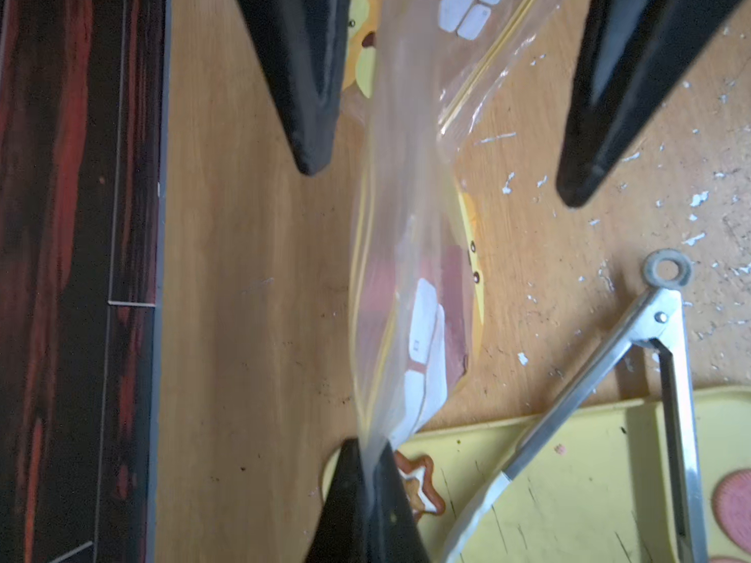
**Question:** Tell me how far the end effector's fingertips are from the brown star-shaped biscuit. Report lengths in metres. No need to be exact. Return JSON.
**Answer:** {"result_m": 0.19}

**Question:** Where does the limp bag at column 458, row 11 lie vertically with respect to the gripper's line of approach, according to the wrist camera (metres)? No need to be exact. Return JSON. Count down as positive.
**Answer:** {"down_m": -0.13}

**Question:** Please say if the limp bag at column 458, row 11 is on the left or right of the tool. Return JSON.
**Answer:** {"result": "right"}

**Question:** How much must you move, and which ways, to put your fingers on the yellow tray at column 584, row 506 (metres)? No need to be exact. Return JSON. Count right and down and forward as positive.
**Answer:** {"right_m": 0.14, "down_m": 0.14, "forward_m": 0.06}

**Question:** what depth is the limp bag at column 458, row 11 at
Report lengths in metres. No need to be exact. Return JSON.
**Answer:** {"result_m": 0.30}

